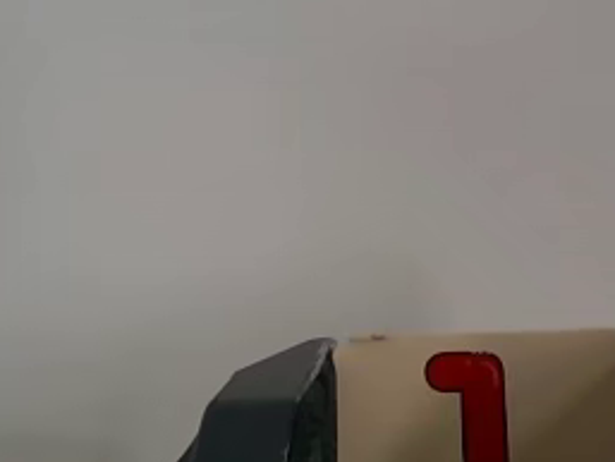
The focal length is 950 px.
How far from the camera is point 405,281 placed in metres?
0.143

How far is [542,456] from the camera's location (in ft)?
0.315

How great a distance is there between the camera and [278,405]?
7.9cm

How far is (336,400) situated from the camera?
0.099m

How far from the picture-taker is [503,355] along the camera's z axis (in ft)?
0.323

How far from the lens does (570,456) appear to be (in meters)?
0.096
